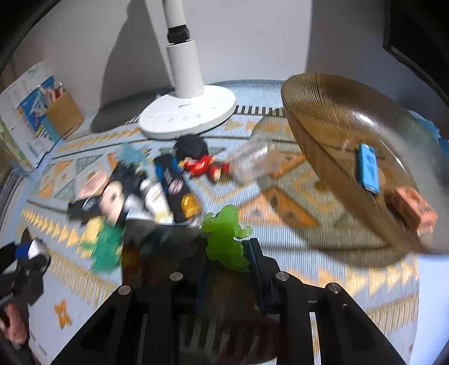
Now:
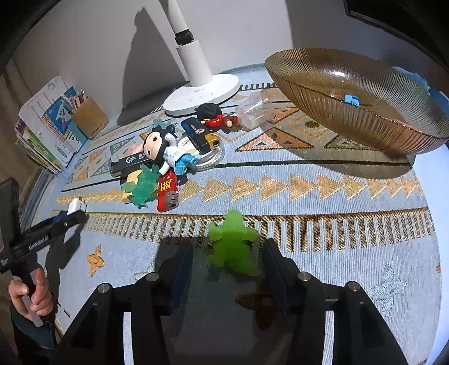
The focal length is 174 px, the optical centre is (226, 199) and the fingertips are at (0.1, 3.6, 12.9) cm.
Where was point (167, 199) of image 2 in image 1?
[132, 277]
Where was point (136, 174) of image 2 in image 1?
[96, 229]
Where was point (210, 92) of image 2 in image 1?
[197, 112]
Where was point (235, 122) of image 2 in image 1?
[225, 171]
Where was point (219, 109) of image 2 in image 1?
[205, 146]
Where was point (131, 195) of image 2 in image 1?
[91, 256]
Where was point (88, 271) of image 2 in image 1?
[57, 321]
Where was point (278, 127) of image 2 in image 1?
[280, 186]
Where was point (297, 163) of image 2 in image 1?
[299, 250]
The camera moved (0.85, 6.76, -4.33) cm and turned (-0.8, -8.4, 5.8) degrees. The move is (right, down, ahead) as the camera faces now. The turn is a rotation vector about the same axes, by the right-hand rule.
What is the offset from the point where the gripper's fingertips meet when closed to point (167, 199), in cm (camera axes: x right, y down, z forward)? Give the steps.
Match in image 1: (132, 277)
Lens distortion: too large to triangulate
Depth by eye ≈ 16.3 cm
Right of the camera ≈ -5.8 cm
Down from the camera ≈ 0.0 cm
From the fingertips = (right, down, depth) - fingertips = (-5.8, 0.0, 16.3) - (0.1, 3.6, 12.9) = (-5.9, -3.6, 3.4) cm
Between the fingers? no
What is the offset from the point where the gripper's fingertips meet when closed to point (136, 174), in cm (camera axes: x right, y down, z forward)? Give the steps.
Match in image 1: (96, 229)
Lens distortion: too large to triangulate
Depth by eye ≈ 19.9 cm
Right of the camera ≈ -11.5 cm
Down from the camera ≈ -3.1 cm
From the fingertips = (right, down, depth) - fingertips = (-11.5, -3.1, 19.9) - (0.1, 3.6, 12.9) = (-11.6, -6.7, 7.0) cm
Between the fingers? no
